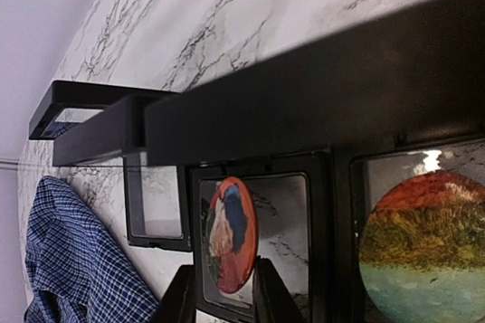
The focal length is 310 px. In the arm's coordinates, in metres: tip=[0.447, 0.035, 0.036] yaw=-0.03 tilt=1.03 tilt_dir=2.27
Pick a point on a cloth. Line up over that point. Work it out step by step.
Cloth: pixel (90, 293)
Going straight down, the gripper lands at: (226, 275)
Error right in the picture ≈ -0.145 m
Error up in the picture ≈ -0.048 m
Picture right, in the arm's axes = (cos(yaw), sin(yaw)) = (cos(-0.03), sin(-0.03)) = (1.000, -0.030)
Picture up, in the arm's axes = (-sin(yaw), cos(yaw)) = (0.030, 1.000)
Move = error right · picture right + error up · picture up = -0.145 · (1.000, -0.030) + (-0.048) · (0.030, 1.000) = (-0.146, -0.044) m
Goal = tip + move = (0.447, 0.035) + (-0.146, -0.044) = (0.301, -0.009) m
Distance to move = √((-0.146)² + (-0.044)²) = 0.152 m
Lined up before moving (within 0.02 m)? 0.152 ≥ 0.02, so no
